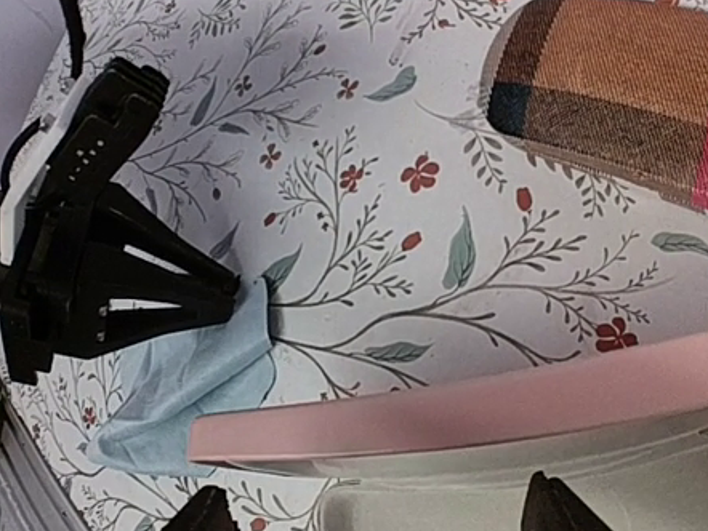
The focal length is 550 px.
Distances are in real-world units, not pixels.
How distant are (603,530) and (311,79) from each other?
25.7cm

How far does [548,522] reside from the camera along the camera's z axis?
0.083 metres

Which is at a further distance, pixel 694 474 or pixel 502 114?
pixel 502 114

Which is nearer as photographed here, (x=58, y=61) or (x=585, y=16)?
(x=585, y=16)

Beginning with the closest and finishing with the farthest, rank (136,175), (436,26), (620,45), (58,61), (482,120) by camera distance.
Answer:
(620,45)
(482,120)
(436,26)
(136,175)
(58,61)

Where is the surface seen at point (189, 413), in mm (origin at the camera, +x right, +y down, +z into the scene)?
(-85, 78, 270)

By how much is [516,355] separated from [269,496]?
12.9cm

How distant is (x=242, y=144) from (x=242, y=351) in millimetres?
117

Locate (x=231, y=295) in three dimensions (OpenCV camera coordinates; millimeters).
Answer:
(-59, 14, 258)

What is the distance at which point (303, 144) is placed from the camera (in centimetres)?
27.0

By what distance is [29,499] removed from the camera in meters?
0.363

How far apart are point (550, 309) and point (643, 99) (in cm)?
7.8

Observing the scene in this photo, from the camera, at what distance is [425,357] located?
205 mm

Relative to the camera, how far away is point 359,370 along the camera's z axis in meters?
0.221

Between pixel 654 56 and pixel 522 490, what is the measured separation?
148mm

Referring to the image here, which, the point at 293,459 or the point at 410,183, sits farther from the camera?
the point at 410,183

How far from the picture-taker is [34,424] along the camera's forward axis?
1.242 feet

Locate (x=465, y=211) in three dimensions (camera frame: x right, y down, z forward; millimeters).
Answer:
(43, -21, 210)

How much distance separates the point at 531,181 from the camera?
19.6 cm

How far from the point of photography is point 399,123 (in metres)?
0.238

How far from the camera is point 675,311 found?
15.6cm

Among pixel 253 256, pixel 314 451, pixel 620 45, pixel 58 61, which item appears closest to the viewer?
pixel 314 451

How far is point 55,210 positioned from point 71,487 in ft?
0.754
